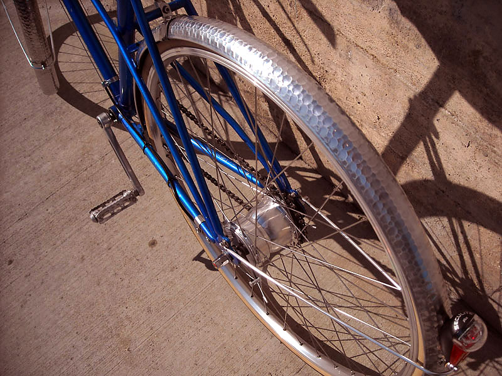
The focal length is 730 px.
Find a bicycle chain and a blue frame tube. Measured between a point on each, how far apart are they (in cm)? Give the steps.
Bicycle chain: at (245, 166), depth ≈ 170.6 cm
Blue frame tube: at (167, 177), depth ≈ 167.8 cm
Offset across the image ≈ 18.1 cm
Depth offset = 170.6 - 167.8 = 2.8 cm
Straight-line distance = √(offset across the image² + depth offset²) = √(18.1² + 2.8²) = 18.3 cm
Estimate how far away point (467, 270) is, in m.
1.686
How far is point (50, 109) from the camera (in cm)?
229.2
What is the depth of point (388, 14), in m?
1.451
